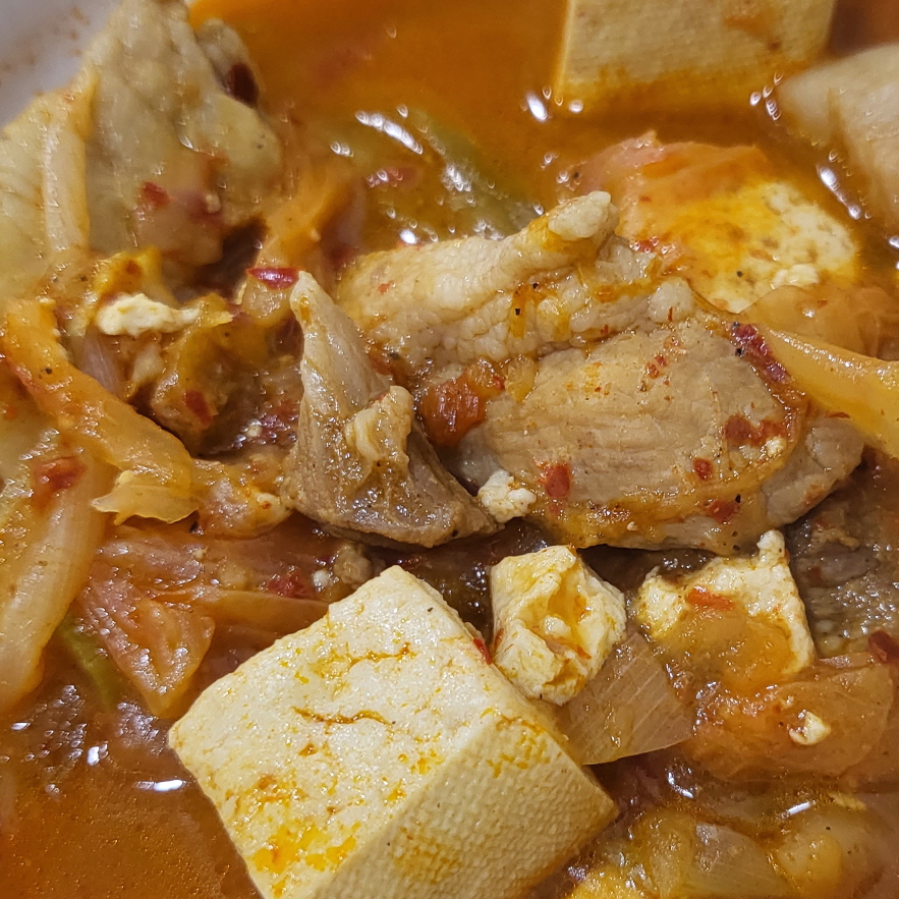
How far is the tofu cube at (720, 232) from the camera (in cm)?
21.6
